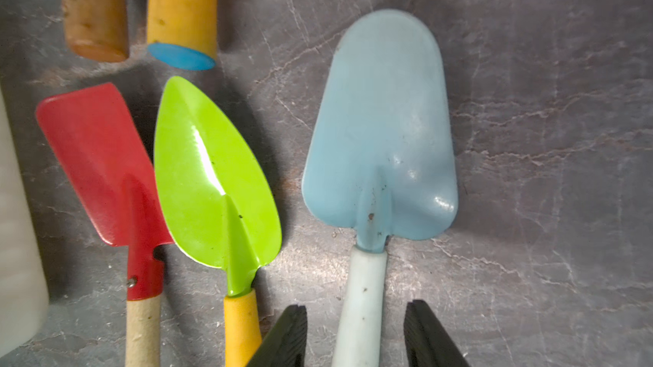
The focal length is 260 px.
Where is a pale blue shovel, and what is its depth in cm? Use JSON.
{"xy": [381, 146], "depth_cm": 10.6}
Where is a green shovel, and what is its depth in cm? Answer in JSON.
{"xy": [208, 178], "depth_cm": 14.3}
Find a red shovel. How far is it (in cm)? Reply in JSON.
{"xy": [97, 162], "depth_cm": 15.8}
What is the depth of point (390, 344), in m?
0.145
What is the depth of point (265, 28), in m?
0.127
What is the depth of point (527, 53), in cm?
10.7
